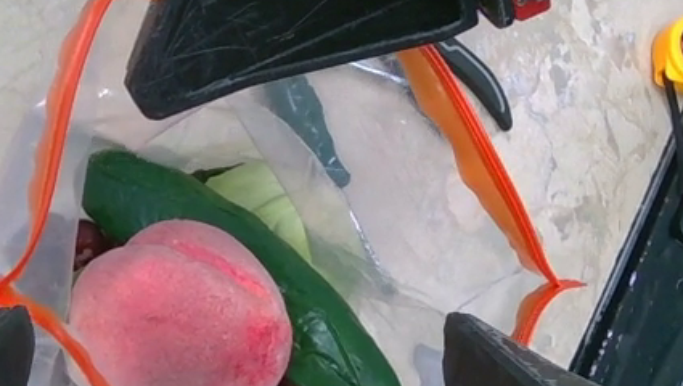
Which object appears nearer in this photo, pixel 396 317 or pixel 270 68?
pixel 270 68

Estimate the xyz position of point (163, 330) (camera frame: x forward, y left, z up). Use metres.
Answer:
(0.209, 0.055, -0.042)

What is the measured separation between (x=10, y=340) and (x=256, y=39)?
0.274 ft

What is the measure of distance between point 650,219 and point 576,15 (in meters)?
0.155

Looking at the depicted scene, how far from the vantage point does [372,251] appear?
426 millimetres

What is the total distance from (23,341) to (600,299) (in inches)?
16.41

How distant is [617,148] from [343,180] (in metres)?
0.211

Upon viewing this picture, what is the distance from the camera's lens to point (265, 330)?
217mm

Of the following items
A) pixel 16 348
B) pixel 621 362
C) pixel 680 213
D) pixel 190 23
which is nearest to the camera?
pixel 16 348

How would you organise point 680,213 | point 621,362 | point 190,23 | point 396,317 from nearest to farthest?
point 190,23 < point 396,317 < point 621,362 < point 680,213

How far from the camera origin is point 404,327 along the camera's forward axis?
1.377ft

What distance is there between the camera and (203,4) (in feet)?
0.494

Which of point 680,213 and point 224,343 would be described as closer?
point 224,343

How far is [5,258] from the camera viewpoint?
13.81 inches

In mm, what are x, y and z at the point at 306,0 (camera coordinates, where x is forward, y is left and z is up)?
(155, 8, 42)

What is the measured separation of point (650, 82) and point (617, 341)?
19.4 centimetres

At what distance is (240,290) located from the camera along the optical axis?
219 millimetres

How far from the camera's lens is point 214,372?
21.1cm

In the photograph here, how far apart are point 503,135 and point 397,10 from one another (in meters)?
0.336

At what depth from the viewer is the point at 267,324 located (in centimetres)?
21.9

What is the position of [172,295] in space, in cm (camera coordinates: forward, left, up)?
(21.1, 5.3, -3.2)

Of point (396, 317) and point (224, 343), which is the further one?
point (396, 317)

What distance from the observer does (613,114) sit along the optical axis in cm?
51.5
